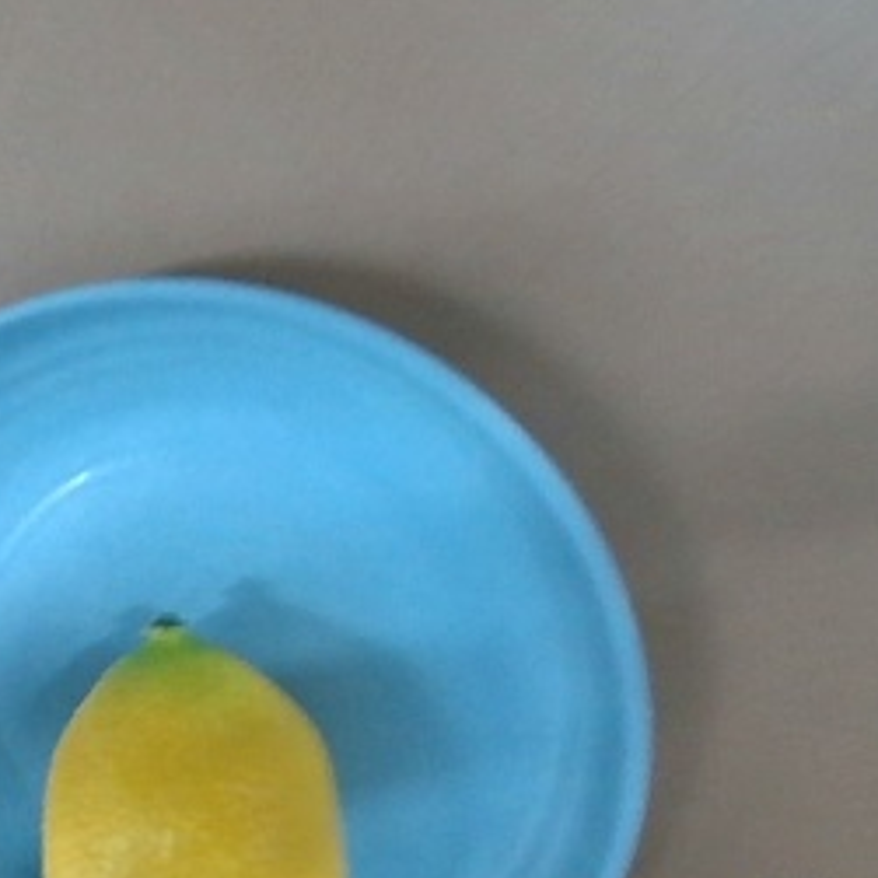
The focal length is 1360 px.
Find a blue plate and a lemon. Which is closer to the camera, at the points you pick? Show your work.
Blue plate: at (379, 484), depth ≈ 29.1 cm
Lemon: at (197, 841), depth ≈ 25.7 cm
Depths: 25.7 < 29.1
Answer: lemon
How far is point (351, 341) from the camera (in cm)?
27.3
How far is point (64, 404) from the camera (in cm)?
29.0
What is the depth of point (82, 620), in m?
0.306
